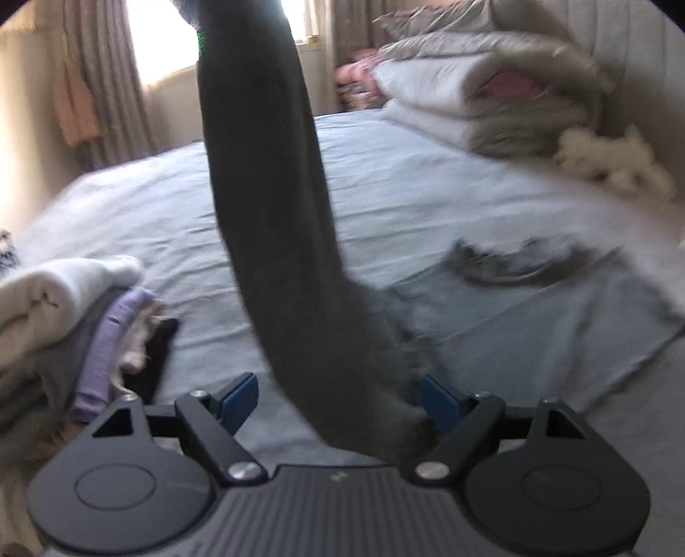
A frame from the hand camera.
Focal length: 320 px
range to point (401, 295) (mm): 272
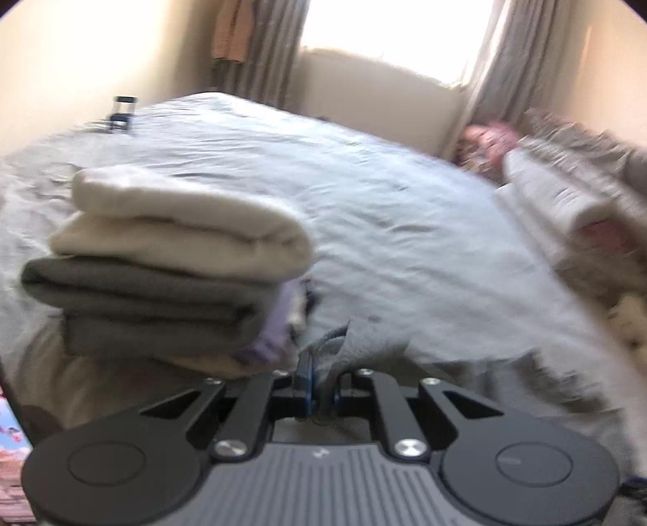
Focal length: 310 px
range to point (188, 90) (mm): 1883
